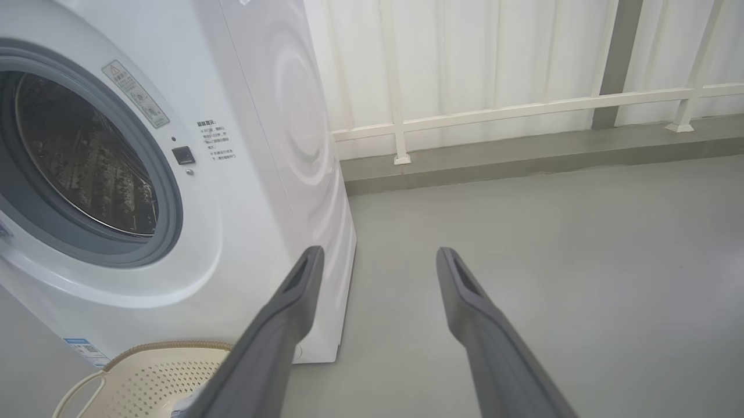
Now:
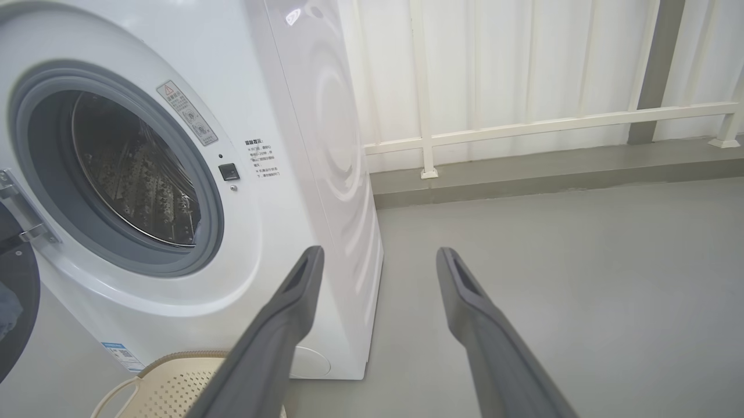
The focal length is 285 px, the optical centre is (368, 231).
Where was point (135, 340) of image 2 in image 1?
[98, 334]
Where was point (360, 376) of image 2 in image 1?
[332, 359]
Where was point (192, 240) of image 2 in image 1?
[154, 230]
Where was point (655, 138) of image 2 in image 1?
[617, 123]
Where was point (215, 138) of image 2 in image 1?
[166, 120]
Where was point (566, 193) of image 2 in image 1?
[533, 178]
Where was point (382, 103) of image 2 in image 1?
[354, 88]
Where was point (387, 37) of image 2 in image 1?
[357, 20]
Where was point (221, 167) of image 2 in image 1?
[174, 150]
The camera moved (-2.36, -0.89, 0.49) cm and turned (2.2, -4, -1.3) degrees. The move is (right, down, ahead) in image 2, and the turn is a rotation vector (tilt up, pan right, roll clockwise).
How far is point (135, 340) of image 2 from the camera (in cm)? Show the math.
In image 1: (98, 334)
Lens distortion: too large to triangulate
Estimated depth ≈ 59.5 cm
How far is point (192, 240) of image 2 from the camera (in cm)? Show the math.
In image 1: (154, 230)
Lens distortion: small
Without the rotation = (154, 230) rotated by (-2.2, 4, 1.3) degrees = (184, 236)
Disparity in x = 184 − 192 = -8 px, too small to triangulate
Estimated depth ≈ 50.0 cm
